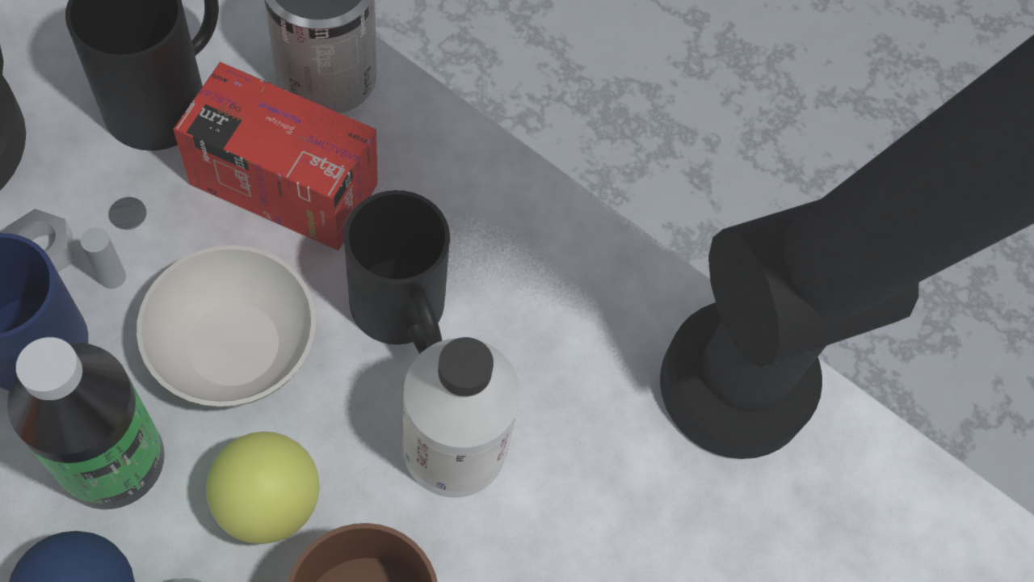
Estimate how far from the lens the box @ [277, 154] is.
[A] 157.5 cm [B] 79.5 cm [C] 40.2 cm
[B]
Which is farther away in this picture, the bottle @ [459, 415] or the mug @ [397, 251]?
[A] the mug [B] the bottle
[A]
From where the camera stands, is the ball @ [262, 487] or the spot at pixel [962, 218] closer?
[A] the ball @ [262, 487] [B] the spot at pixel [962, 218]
[B]
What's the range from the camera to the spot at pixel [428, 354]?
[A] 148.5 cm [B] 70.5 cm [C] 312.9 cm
[B]
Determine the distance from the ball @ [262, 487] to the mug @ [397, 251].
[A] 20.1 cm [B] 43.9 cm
[A]
